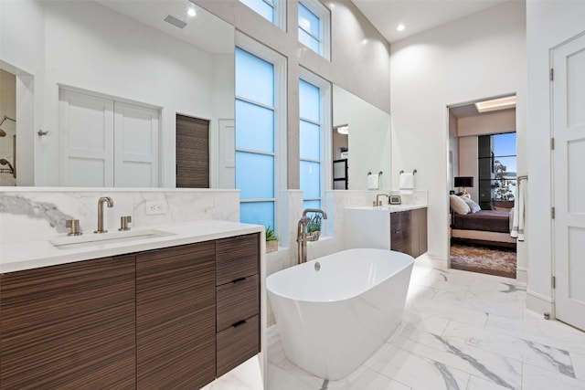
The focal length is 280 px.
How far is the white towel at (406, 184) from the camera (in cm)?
414.8
